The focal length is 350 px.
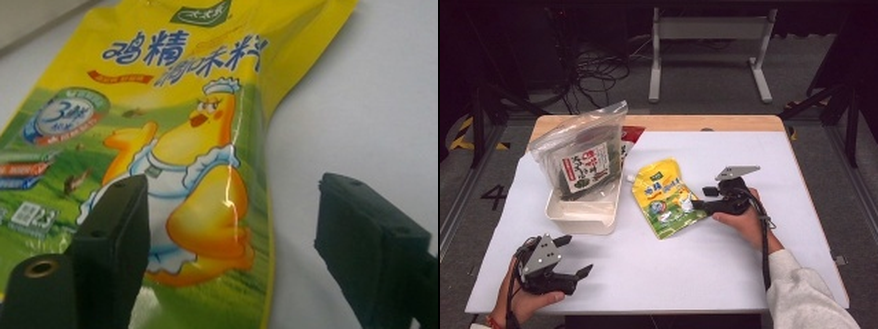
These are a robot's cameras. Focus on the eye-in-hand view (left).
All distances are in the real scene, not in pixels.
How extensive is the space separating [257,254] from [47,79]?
0.145 meters

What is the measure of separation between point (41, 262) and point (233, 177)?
0.062 metres

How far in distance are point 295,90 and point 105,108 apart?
88mm

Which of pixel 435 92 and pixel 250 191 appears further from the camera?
pixel 435 92

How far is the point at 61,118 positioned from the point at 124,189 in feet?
0.299

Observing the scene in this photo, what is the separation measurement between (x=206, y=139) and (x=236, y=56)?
0.125 ft

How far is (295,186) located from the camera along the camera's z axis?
0.136 metres

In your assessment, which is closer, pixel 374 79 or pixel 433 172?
pixel 433 172

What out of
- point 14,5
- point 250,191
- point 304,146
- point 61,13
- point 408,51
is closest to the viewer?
point 250,191

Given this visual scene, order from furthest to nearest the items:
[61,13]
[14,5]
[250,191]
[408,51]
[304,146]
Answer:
[61,13]
[14,5]
[408,51]
[304,146]
[250,191]

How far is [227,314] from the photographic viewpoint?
9.8 cm

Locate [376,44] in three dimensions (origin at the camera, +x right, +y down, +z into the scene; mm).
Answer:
(76, -58, 174)

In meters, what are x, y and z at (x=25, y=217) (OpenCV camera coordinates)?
(-0.067, 0.018, 0.117)

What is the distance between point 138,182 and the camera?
0.093 m

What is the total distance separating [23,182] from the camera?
0.130 meters

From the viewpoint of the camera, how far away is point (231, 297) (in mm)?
99

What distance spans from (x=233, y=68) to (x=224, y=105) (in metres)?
0.018

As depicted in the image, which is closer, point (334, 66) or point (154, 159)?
point (154, 159)

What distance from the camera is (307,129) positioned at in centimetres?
15.1

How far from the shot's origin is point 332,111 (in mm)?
154

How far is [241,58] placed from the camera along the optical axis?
0.135 metres

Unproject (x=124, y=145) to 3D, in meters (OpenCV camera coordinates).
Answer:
(-0.036, -0.007, 0.132)

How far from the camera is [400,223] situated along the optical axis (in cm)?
7.1
